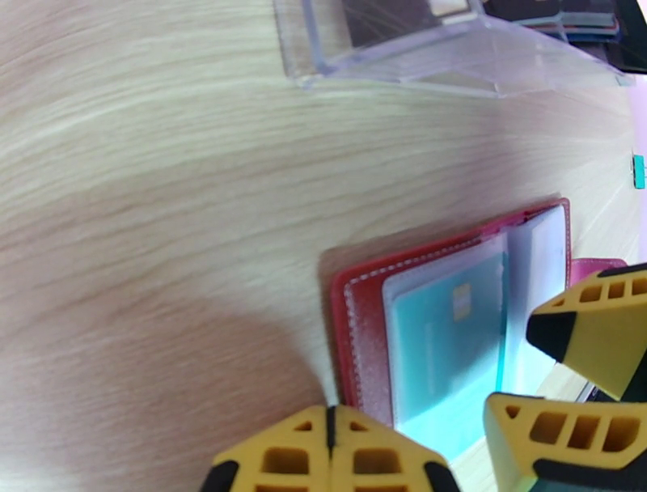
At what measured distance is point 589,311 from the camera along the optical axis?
0.090 meters

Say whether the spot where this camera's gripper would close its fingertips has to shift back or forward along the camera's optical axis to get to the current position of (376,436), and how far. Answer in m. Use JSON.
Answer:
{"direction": "back", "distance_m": 0.018}

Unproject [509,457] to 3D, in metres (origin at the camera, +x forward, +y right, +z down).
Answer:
(0.068, 0.050, 0.055)

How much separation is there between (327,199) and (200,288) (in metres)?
0.038

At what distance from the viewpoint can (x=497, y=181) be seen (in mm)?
120

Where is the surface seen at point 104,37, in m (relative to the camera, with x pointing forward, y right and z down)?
(0.052, -0.051, -0.050)

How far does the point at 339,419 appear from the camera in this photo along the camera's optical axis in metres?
0.080

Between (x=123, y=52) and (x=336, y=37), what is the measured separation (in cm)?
5.6

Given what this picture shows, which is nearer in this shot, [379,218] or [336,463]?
[336,463]

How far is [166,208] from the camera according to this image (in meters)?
0.067

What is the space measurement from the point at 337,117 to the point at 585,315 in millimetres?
107

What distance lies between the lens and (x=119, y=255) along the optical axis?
0.207 ft

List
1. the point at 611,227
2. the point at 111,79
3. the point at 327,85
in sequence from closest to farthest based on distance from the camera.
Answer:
1. the point at 111,79
2. the point at 327,85
3. the point at 611,227

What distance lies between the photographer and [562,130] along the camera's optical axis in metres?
0.154

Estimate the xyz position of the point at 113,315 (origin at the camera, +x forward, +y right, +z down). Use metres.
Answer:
(0.063, -0.047, 0.014)

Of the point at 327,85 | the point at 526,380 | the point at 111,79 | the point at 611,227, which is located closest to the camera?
the point at 111,79

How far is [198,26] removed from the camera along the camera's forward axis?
0.063 meters

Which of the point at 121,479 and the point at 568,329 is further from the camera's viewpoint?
the point at 568,329

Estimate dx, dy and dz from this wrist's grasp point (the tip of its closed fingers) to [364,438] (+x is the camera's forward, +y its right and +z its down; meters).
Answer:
(-0.019, 0.007, -0.004)

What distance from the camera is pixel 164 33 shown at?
5.9 centimetres

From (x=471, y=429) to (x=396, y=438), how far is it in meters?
0.074

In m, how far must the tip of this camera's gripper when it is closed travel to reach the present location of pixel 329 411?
0.008

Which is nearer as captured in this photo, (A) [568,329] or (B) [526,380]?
(A) [568,329]

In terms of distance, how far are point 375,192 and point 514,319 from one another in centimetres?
8.3

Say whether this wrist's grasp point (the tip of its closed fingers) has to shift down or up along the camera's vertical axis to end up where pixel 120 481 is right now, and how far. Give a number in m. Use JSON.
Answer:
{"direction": "down", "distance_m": 0.017}

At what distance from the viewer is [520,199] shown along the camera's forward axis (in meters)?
0.131

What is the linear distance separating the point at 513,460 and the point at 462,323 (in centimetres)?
5.1
